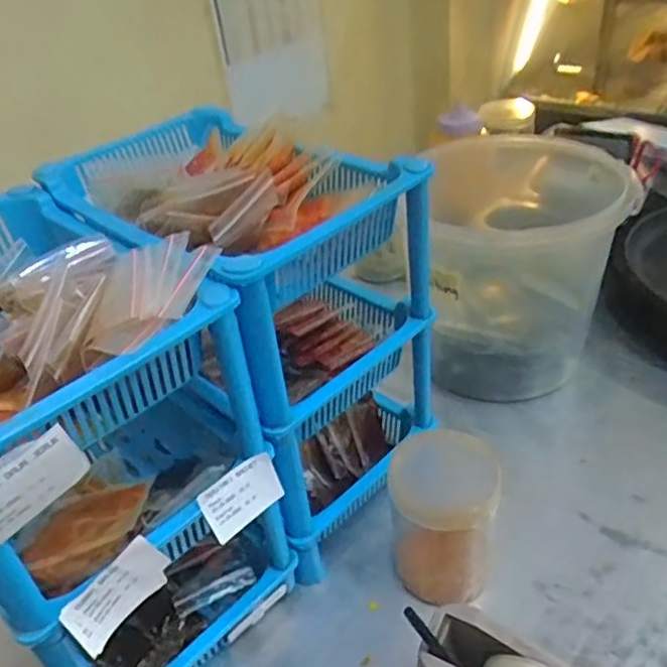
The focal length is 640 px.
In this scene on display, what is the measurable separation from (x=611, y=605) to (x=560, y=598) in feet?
0.13

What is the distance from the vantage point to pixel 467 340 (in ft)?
2.31

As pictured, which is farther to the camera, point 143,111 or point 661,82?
point 661,82

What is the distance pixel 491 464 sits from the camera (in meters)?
0.52

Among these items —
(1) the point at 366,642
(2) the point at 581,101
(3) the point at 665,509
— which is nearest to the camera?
(1) the point at 366,642

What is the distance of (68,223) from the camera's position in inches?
20.67

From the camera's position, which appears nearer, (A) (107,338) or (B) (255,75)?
(A) (107,338)

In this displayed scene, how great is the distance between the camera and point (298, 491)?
53.4cm

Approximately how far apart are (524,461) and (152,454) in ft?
1.23

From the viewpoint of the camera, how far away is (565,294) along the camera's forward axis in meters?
0.68

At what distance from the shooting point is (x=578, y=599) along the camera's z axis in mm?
555

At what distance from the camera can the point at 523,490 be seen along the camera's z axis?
64.7 cm

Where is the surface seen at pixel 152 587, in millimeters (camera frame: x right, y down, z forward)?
(-118, 166, 421)

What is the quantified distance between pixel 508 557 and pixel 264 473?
0.880 feet

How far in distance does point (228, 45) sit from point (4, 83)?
0.34 metres

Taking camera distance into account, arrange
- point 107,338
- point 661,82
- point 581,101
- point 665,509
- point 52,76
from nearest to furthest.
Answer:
1. point 107,338
2. point 665,509
3. point 52,76
4. point 661,82
5. point 581,101

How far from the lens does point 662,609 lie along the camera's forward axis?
21.17 inches

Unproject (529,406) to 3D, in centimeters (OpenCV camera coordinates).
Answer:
(22.2, 8.3, 73.0)

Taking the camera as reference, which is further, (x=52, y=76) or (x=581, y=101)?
(x=581, y=101)

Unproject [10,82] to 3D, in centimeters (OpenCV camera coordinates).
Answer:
(-38.2, -29.8, 76.2)

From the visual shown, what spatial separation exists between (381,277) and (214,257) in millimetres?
567

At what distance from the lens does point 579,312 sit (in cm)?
69.1

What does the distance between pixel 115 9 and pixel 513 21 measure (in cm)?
87.8
